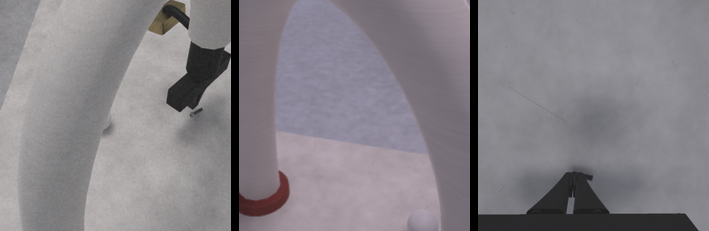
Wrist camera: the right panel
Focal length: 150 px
### How far apart, point to point, are the point at (529, 60) and the bolt @ (587, 176)? Roughly is fine. Write numbers in words.
One hundred twenty-three millimetres.

### What's the straight distance from the point at (479, 7) over to the point at (656, 104)? Roughly is fine. Write numbers in words.
One hundred seventy-seven millimetres.

### What distance separates the bolt @ (587, 176) from the camera? Roughly is fine. Write numbers in words.
One hundred fifty-five millimetres.

### What's the z-distance of the point at (656, 104) from the camera? Roughly is fine. Write numbers in words.
One hundred fifty-one millimetres.

### What's the z-distance of the point at (589, 121) from the camera? Roughly is fine. Write numbers in words.
One hundred fifty-one millimetres.

### I'd like the distance from the camera to the point at (620, 123). Roughly is fine. Write numbers in words.
One hundred fifty-three millimetres.

